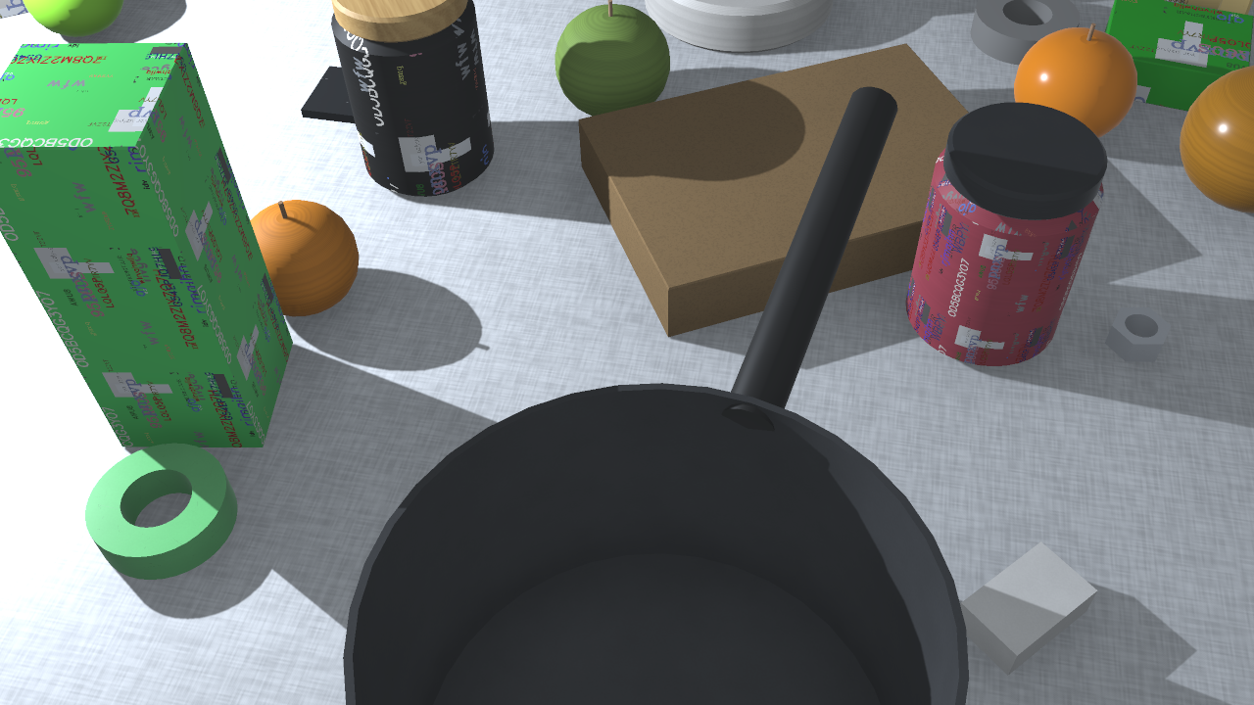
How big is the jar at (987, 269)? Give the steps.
Physical span ≈ 12.9 cm
Edges: (955, 359), (1045, 107)
Apparent span = √((1045 - 955)² + (359 - 107)²) = 268 px
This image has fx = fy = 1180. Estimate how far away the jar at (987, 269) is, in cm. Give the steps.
Distance from the camera = focal length × physical span / apparent span = 1180 × 12.9 / 268 = 56.8 cm
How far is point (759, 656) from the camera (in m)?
0.49
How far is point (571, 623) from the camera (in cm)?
50.5
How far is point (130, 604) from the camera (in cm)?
52.2
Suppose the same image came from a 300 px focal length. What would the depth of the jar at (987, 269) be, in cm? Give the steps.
Distance from the camera = focal length × physical span / apparent span = 300 × 12.9 / 268 = 14.4 cm
